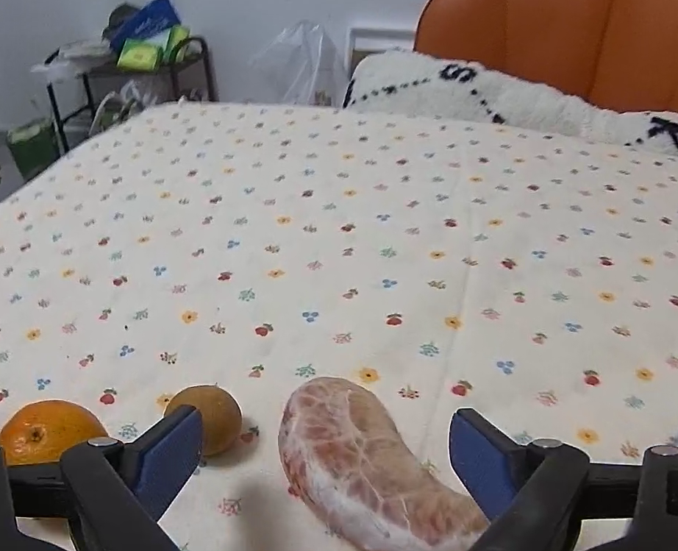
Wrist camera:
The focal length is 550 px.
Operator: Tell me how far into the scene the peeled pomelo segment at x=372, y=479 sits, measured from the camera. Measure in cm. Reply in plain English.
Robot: Approximately 15.9cm.
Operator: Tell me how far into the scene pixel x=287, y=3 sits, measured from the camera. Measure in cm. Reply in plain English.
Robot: Approximately 160.3cm.
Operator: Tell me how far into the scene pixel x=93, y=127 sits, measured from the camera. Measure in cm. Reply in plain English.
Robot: Approximately 169.0cm.
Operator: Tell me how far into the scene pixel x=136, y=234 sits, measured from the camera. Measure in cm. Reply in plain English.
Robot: Approximately 30.9cm.
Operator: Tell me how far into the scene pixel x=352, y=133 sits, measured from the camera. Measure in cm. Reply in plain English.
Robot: Approximately 40.6cm.
